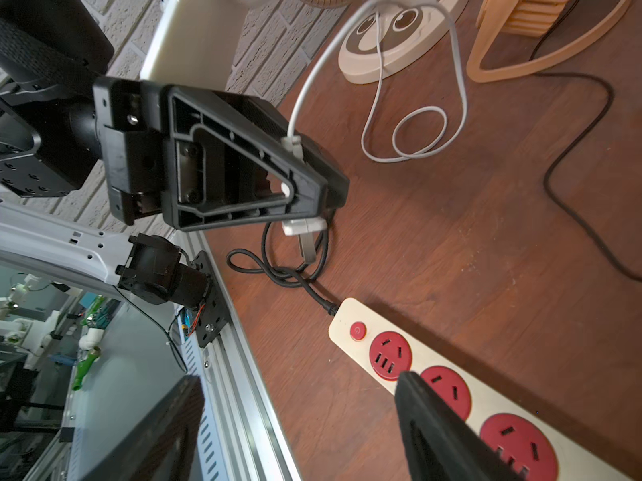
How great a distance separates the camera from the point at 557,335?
19.8 cm

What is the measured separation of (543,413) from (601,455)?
0.03 m

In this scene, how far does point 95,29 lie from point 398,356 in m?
0.30

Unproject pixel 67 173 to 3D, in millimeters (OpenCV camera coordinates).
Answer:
(-181, -45, 178)

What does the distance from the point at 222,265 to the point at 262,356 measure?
203 millimetres

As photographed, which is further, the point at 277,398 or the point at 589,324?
the point at 277,398

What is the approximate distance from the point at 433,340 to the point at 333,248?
15.3 cm

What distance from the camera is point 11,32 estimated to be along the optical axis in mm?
129

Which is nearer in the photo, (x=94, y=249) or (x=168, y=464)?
(x=168, y=464)

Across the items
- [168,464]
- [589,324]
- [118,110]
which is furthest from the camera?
[589,324]

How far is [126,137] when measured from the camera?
132 mm

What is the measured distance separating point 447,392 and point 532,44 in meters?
0.33

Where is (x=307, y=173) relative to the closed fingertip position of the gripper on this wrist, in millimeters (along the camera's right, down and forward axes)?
(0, -77, 24)

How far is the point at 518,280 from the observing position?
0.22m

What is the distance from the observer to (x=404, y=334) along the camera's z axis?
22.9cm

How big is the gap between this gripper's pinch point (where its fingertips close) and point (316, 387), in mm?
216

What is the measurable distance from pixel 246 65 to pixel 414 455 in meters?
0.72

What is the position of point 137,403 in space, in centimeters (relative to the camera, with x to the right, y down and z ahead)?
(-33.5, 27.7, 47.1)

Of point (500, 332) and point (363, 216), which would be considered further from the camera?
point (363, 216)

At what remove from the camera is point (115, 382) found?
1.812 feet

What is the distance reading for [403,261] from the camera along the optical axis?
0.29 meters

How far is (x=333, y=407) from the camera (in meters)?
0.27

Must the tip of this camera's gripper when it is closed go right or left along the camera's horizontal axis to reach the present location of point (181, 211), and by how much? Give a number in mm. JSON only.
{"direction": "left", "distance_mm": 73}

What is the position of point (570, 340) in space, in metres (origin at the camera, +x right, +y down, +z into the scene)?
(0.165, 0.062, 0.194)

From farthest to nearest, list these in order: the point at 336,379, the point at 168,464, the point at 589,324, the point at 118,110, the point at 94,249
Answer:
the point at 94,249 > the point at 336,379 > the point at 589,324 > the point at 118,110 > the point at 168,464

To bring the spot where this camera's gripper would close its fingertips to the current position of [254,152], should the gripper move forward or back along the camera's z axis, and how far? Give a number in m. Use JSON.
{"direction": "forward", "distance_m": 0.033}

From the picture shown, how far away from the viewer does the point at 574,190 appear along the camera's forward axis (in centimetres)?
22.5
